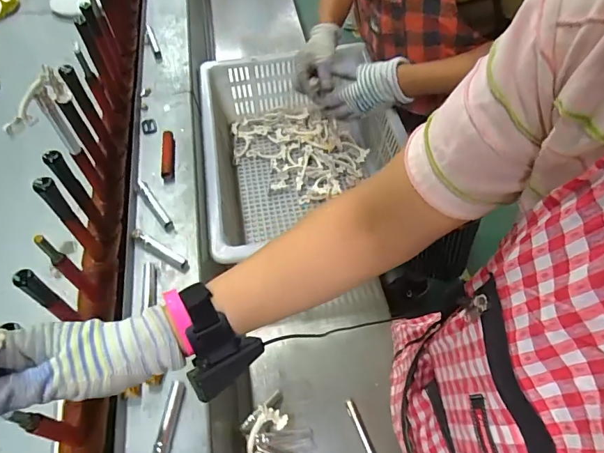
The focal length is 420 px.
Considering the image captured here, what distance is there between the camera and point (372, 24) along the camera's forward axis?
0.710m

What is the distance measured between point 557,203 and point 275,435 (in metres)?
0.478

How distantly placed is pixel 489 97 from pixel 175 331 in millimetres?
283

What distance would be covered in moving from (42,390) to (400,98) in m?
0.599

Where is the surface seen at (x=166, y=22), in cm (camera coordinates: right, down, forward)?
(-28.0, -42.1, 89.0)

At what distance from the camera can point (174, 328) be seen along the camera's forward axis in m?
0.344

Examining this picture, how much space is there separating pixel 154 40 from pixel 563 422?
874 millimetres

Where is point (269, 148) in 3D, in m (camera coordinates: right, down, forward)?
(-0.070, -0.167, 0.914)

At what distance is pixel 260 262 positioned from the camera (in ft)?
1.202

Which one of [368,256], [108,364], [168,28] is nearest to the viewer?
[108,364]

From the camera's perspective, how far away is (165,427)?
437 millimetres

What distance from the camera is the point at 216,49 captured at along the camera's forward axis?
173.7 cm

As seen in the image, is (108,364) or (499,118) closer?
(499,118)

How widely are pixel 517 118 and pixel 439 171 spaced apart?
2.39 inches

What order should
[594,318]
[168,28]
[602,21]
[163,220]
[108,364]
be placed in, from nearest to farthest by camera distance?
[602,21]
[594,318]
[108,364]
[163,220]
[168,28]

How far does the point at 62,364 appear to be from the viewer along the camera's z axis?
11.92 inches

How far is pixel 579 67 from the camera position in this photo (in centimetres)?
20.8

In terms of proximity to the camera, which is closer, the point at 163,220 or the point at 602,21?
the point at 602,21

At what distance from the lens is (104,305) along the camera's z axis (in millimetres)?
517

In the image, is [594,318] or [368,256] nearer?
[594,318]

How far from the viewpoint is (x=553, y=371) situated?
0.797 feet

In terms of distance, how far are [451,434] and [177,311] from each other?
0.843 feet

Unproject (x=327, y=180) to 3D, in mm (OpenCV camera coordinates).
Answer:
(50, -92, 851)
